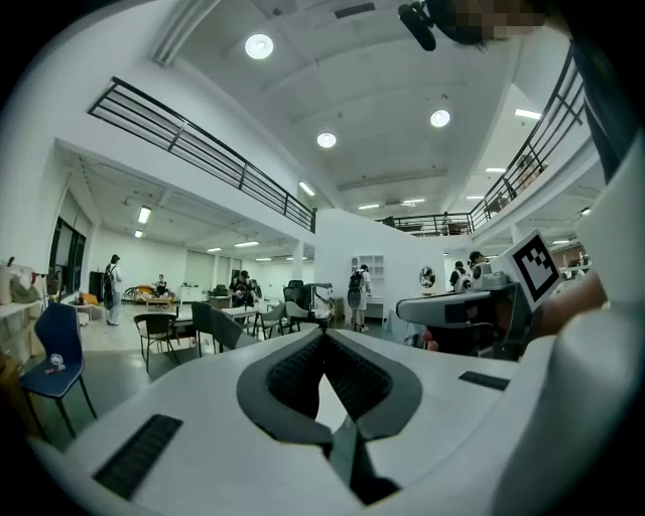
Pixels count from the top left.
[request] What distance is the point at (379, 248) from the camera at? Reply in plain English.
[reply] That's 4.50 metres.
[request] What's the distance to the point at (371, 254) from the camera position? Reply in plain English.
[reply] I'd say 4.56 metres.
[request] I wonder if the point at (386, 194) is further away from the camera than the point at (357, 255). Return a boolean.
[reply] true
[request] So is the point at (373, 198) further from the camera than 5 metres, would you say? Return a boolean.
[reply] true
